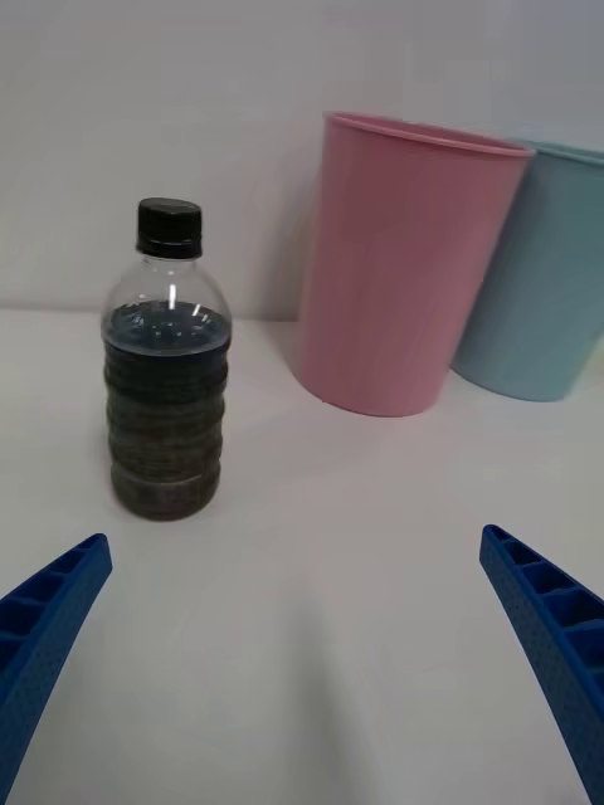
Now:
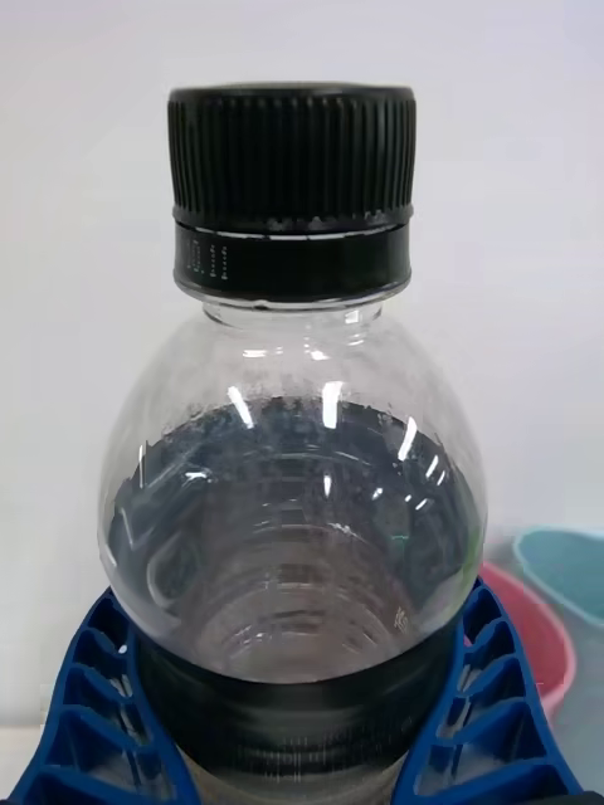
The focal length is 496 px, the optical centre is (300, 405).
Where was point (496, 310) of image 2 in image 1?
out of view
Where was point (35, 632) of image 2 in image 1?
[104, 215]
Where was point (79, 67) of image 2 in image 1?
out of view
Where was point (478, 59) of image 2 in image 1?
out of view
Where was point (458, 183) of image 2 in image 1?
out of view
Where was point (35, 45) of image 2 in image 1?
out of view
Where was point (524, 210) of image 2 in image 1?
out of view
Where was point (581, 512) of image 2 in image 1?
[581, 119]
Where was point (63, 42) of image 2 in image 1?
out of view
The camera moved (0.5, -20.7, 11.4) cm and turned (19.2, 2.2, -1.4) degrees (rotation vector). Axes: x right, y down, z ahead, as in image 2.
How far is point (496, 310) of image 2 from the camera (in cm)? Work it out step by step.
In image 1: out of view, so can't triangulate
Depth by eye ~ 39.8 cm
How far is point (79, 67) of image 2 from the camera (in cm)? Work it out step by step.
In image 1: out of view, so can't triangulate
Depth by eye ~ 30.2 cm
